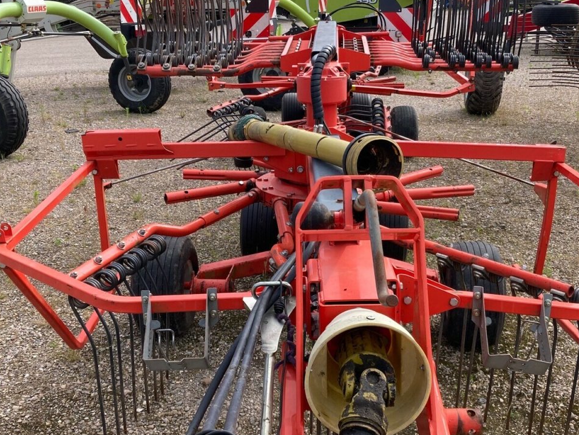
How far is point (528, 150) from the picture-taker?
8.94 ft

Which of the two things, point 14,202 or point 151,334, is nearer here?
point 151,334

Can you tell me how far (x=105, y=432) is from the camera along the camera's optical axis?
2.31 metres

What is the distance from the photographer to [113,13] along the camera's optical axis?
27.5ft

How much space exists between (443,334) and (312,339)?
4.41 ft

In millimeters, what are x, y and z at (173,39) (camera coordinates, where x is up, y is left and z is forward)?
(1175, 768, 4515)

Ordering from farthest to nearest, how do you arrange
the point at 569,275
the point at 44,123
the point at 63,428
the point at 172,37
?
the point at 44,123 → the point at 172,37 → the point at 569,275 → the point at 63,428

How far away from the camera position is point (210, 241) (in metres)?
4.21

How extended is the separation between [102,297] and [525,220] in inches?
127

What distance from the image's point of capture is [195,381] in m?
2.78

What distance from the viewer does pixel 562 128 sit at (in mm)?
7029

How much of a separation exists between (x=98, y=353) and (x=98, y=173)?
2.54ft

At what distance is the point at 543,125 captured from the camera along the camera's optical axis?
715 cm

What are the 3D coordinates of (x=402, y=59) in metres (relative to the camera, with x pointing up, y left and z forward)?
(0.99, -0.71, 4.25)

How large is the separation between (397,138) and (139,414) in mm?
2419

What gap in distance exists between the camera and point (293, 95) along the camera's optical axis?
4.88 metres

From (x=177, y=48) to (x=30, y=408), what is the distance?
2.51 m

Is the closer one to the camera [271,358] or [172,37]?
[271,358]

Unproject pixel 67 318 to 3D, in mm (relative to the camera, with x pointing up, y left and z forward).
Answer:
(-490, 1074, 3311)

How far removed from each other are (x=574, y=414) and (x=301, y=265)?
1.47m

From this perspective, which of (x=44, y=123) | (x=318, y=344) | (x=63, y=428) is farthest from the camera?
(x=44, y=123)

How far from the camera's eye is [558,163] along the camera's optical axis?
2773mm

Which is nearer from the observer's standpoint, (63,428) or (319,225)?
(319,225)
